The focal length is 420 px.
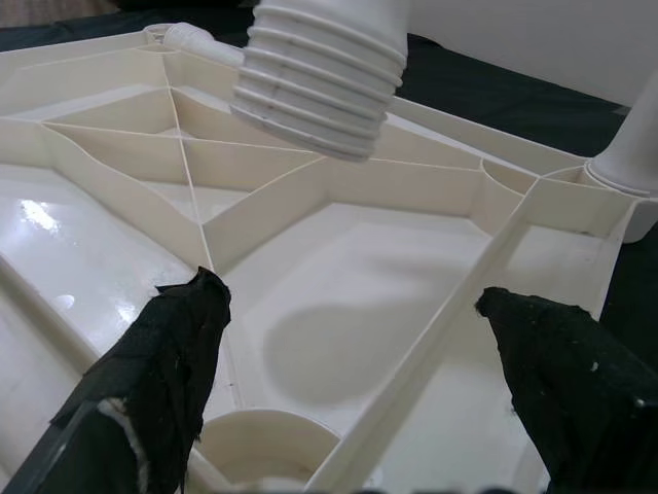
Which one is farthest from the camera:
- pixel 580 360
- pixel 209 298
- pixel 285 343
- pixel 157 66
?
pixel 157 66

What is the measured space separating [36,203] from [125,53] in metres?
0.22

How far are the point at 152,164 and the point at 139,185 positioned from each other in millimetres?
44

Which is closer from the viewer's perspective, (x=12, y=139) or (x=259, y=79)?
(x=259, y=79)

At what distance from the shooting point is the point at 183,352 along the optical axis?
0.07 meters

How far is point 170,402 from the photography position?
0.07m

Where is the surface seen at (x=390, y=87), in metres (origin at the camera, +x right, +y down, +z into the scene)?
(0.017, -0.050, 0.128)

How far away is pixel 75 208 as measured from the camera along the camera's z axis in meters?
0.22

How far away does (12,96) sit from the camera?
0.993 feet

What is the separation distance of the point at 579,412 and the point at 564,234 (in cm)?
18.6

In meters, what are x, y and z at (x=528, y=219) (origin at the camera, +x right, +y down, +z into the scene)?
(0.108, -0.016, 0.233)

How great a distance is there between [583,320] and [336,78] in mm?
88

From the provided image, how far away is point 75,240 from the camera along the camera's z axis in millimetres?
196

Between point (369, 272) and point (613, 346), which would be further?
point (369, 272)

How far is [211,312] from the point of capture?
8.9 cm

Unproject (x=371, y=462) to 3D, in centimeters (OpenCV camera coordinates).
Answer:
(1.0, 6.1, 11.8)

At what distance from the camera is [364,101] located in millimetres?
126

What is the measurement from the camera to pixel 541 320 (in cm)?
8.0

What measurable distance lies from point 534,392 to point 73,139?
0.27m

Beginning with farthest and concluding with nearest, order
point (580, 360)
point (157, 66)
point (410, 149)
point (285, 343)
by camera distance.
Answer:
1. point (157, 66)
2. point (410, 149)
3. point (285, 343)
4. point (580, 360)

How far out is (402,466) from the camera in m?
0.12

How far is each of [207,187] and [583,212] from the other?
0.21 metres

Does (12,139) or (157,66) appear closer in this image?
(12,139)
